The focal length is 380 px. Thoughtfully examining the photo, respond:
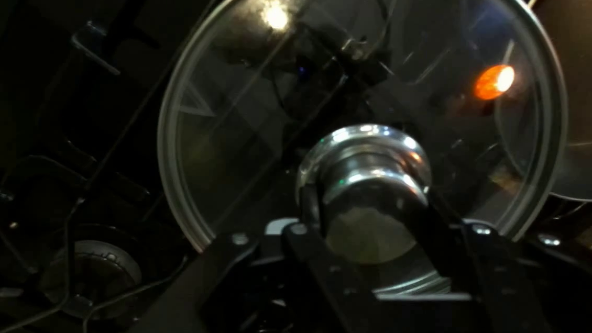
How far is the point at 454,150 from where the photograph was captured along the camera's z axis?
7.77 inches

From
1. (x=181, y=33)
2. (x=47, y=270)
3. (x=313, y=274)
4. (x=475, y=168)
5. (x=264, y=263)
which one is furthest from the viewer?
(x=47, y=270)

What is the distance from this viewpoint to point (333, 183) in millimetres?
150

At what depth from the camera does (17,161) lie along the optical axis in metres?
0.347

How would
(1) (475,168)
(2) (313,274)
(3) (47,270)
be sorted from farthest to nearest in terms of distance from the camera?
(3) (47,270) > (1) (475,168) > (2) (313,274)

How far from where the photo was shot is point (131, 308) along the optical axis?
42.8 centimetres

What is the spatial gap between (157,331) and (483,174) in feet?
0.576

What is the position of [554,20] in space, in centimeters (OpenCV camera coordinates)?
(20.3, -11.5, 30.4)

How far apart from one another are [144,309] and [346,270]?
40.6 cm

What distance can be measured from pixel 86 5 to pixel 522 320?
353 millimetres

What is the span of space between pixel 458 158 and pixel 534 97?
4.3 centimetres

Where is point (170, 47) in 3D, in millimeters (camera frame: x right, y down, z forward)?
(-106, -100, 325)

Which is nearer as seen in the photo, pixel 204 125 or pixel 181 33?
pixel 204 125

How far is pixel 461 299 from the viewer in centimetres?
9.6

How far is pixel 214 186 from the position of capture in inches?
7.77

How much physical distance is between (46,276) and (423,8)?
430 mm

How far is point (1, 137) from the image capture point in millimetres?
357

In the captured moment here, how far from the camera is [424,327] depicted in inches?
3.39

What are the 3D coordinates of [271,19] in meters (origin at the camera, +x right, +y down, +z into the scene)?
(-0.011, -0.064, 0.167)

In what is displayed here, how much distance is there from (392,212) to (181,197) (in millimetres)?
104

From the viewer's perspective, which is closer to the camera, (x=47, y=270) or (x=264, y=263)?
(x=264, y=263)

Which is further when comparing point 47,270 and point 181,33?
point 47,270

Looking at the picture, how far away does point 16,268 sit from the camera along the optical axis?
41.8cm
